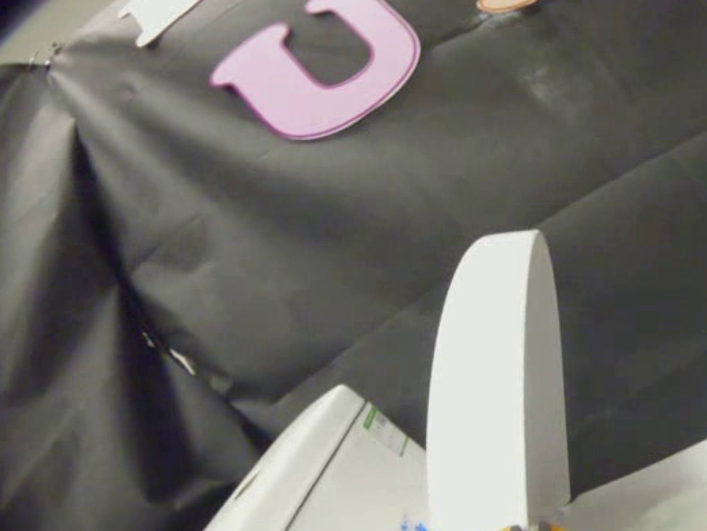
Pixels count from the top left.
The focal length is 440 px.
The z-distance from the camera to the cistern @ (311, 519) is 13.1 inches.
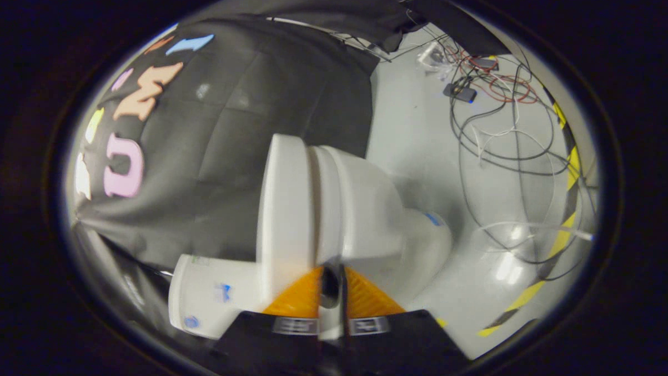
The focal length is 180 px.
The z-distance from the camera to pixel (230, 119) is 20.5 inches.
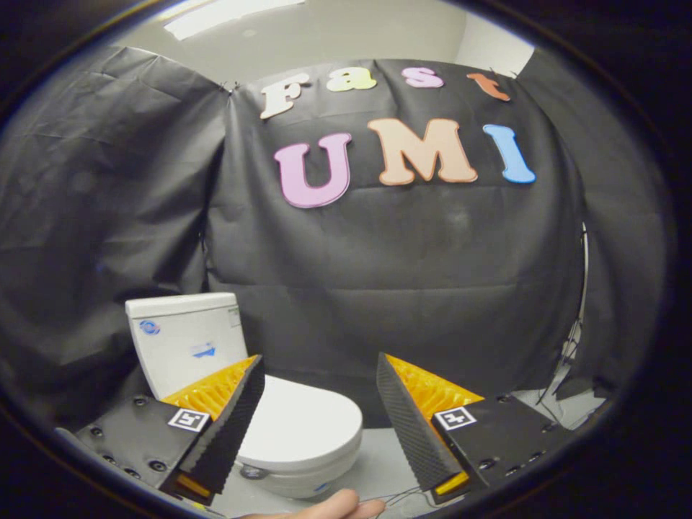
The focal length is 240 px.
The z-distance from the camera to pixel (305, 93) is 29.7 inches.
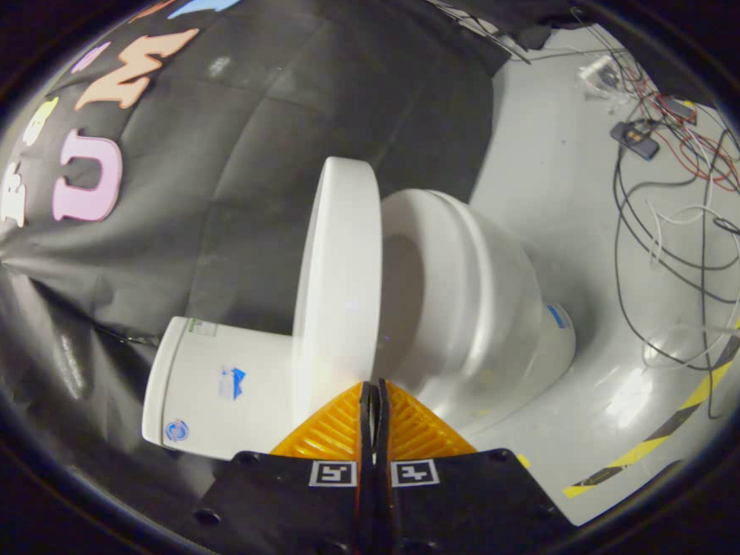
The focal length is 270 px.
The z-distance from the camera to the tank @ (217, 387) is 15.5 inches.
